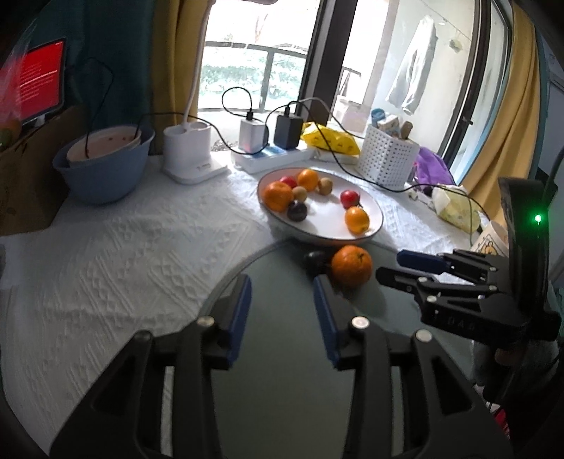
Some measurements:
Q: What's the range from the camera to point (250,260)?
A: 0.223 m.
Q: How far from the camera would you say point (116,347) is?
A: 0.118 m.
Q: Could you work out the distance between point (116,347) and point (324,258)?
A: 0.212 m.
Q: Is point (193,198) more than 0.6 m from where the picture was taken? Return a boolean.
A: False
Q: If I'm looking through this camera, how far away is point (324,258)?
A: 0.210 m.
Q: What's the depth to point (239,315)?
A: 0.087 m.
